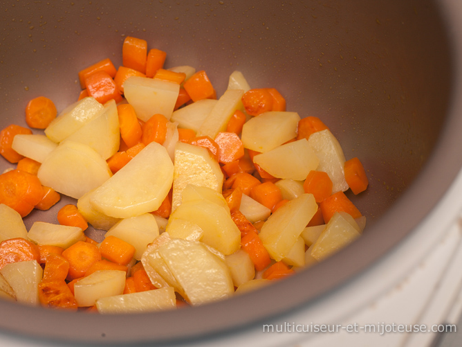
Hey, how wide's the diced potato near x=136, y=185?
2.5 centimetres
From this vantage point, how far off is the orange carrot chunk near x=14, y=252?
21.8 centimetres
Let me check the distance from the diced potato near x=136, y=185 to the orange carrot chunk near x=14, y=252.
6.3 centimetres
